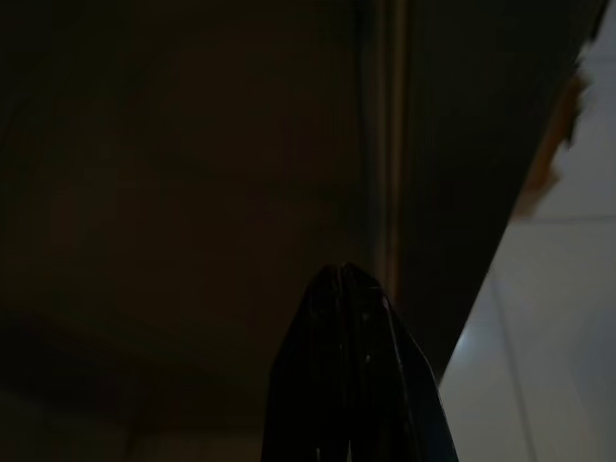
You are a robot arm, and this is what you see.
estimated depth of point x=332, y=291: 8.7 centimeters.
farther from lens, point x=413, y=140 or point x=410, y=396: Point x=413, y=140.
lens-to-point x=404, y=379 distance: 7.0 centimeters.
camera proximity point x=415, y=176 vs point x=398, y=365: Point x=398, y=365.
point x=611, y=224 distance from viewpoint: 80.5 centimeters.
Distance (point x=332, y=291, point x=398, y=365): 2.2 centimeters.
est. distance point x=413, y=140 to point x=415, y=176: 1.1 centimeters.
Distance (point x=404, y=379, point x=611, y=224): 94.5 centimeters.
